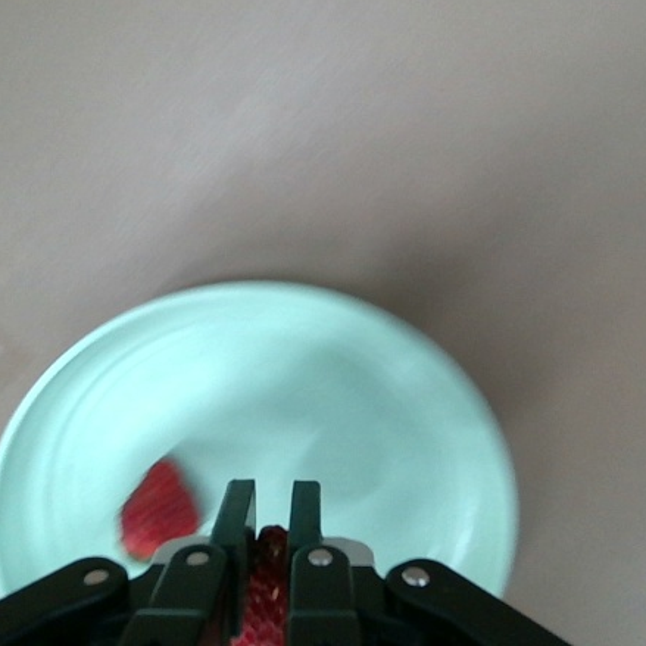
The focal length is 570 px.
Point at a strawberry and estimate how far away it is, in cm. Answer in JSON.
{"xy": [158, 514], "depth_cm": 20.9}
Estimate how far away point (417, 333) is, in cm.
22.5
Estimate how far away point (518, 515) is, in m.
0.242
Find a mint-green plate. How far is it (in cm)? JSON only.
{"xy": [275, 384], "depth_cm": 22.1}
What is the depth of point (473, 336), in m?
0.227
